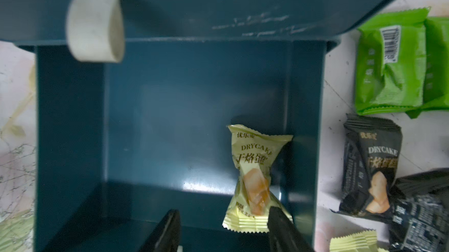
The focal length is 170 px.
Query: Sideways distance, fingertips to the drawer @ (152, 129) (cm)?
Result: left by 7.1
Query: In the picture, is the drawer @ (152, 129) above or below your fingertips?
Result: above
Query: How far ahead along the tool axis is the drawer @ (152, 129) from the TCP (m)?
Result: 0.086
